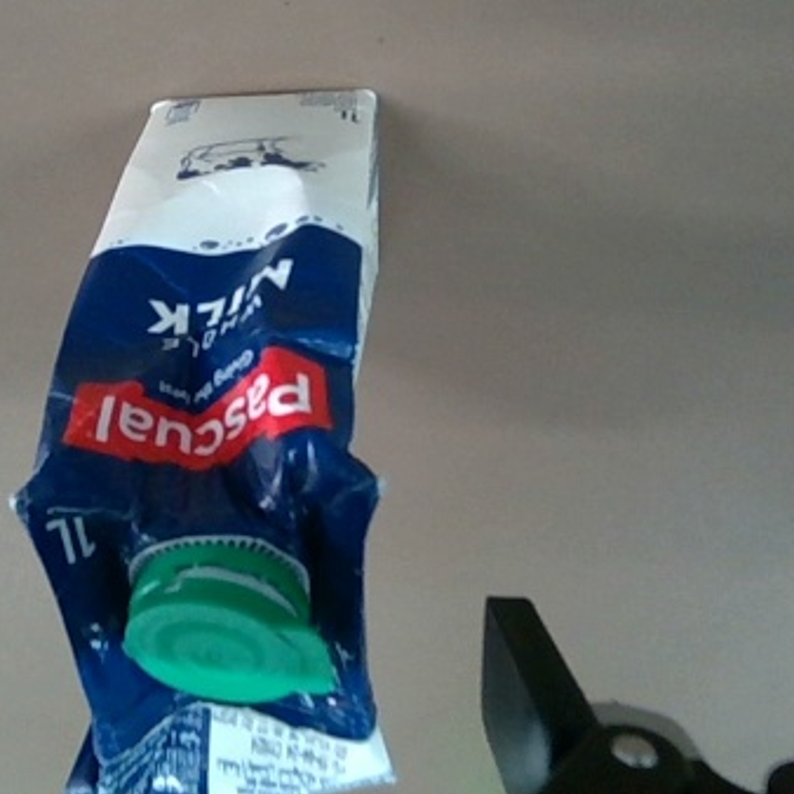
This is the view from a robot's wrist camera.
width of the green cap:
2.8 cm
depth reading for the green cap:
14.2 cm
